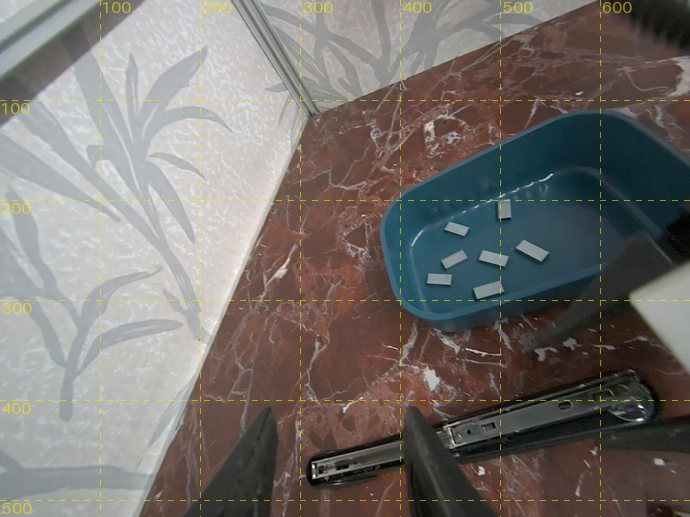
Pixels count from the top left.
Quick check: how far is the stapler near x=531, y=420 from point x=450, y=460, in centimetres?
20.6 cm

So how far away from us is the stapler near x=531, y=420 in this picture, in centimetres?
Around 22.4 cm.

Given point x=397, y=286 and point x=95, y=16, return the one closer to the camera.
That would be point x=397, y=286.

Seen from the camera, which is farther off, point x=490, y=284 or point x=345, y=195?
It's point x=345, y=195.

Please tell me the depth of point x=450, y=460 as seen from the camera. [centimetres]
Estimated at 7.0 cm.

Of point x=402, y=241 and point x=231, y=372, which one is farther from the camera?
Point x=231, y=372 is the farther one.

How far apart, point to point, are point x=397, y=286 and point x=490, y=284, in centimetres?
Somewhere around 10.1 cm.

